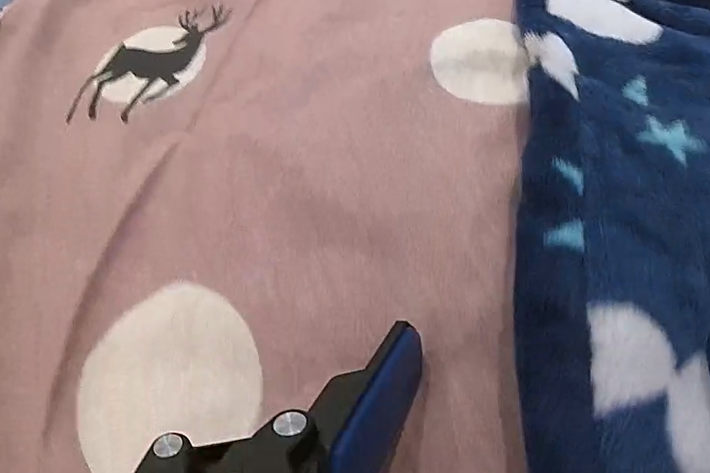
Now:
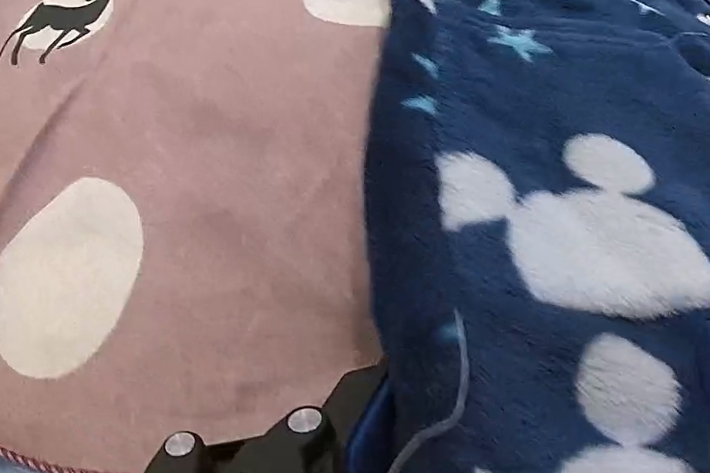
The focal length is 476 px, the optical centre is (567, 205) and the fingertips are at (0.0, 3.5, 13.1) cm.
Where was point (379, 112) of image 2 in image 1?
[520, 241]
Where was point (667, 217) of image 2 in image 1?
out of view
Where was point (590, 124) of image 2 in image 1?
out of view
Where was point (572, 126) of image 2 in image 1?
out of view
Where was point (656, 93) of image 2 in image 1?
out of view
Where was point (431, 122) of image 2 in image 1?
[579, 258]
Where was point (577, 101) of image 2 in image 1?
out of view
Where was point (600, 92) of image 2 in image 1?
out of view
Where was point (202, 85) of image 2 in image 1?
[312, 168]
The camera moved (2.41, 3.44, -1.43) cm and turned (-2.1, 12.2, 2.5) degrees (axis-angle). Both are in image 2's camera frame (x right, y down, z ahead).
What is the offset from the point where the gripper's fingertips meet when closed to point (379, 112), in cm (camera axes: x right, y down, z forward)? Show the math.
Same point in image 1: (520, 241)
Lens distortion: noticeable, but triangulation still works here
Without the rotation = (520, 241) rotated by (2.1, -12.2, -2.5) degrees = (415, 229)
Parallax in y = 229 − 112 = 117 px
Pixels from centre = 229 − 205 = 24 px
Depth = (focal length × move down − pixels from centre × move ahead) / parallax = (476 × 3.44 − 24 × (-1.43)) / 117 = (1637.44 − (-34.32)) / 117 = 1671.76 / 117 = 14.3 cm
Right of the camera ≈ -6.1 cm
Down from the camera ≈ -3.0 cm
From the fingertips = (right, down, depth) − fingertips = (-6.1, -3.0, 14.3) − (0.0, 3.5, 13.1) = (-6.1, -6.5, 1.2) cm
Would the fingertips close on that exact spot? no
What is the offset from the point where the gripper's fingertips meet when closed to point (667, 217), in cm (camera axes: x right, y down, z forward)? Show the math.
Same point in image 1: out of view, so can't triangulate
Estimated depth ≈ 15.1 cm
Right of the camera = (x − centre x) × depth / focal length = (667 − 567) × 15.1 / 476 = 3.2 cm
Down from the camera = (y − centre y) × depth / focal length = (217 − 205) × 15.1 / 476 = 0.4 cm
From the fingertips = (right, down, depth) − fingertips = (3.2, 0.4, 15.1) − (0.0, 3.5, 13.1) = (3.2, -3.1, 2.0) cm
Would the fingertips close on that exact spot? no
